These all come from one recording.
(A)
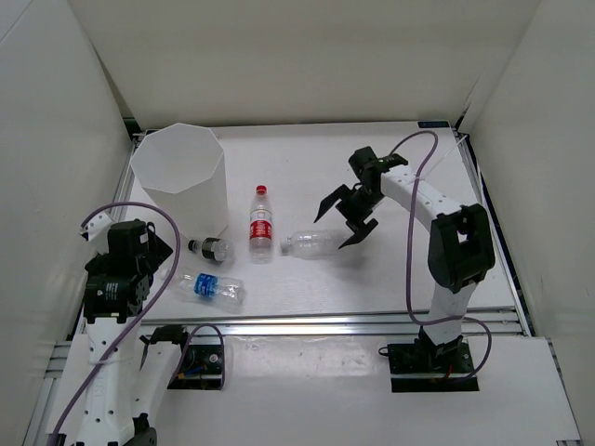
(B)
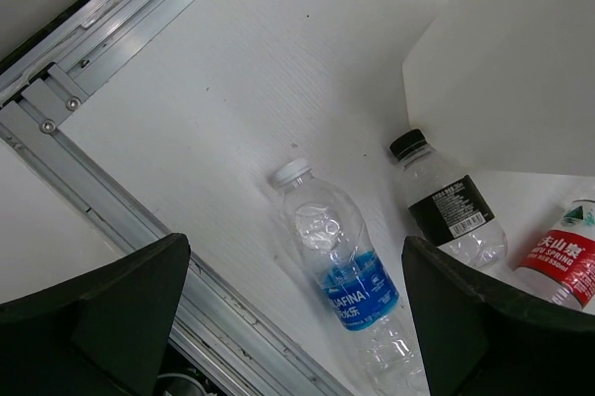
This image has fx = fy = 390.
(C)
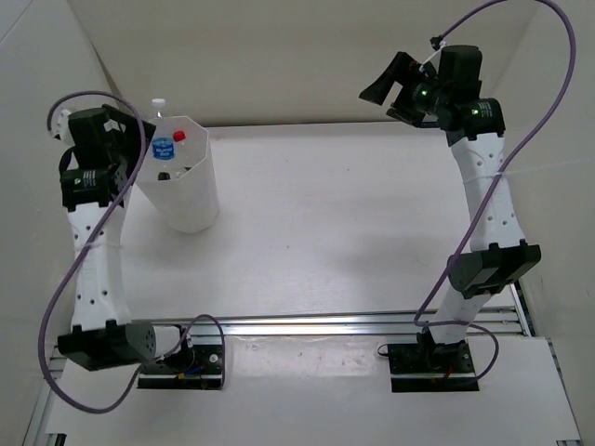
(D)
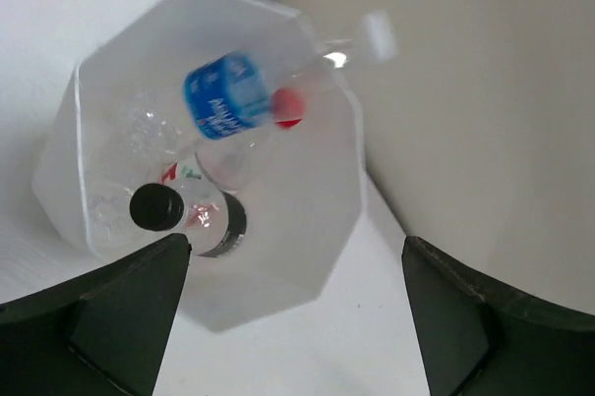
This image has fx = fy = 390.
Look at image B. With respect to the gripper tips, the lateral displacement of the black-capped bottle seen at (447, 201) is 0.120 m to the right.
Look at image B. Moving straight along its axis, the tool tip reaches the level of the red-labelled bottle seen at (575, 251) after 0.103 m.
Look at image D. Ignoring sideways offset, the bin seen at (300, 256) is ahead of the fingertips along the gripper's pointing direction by 0.086 m.
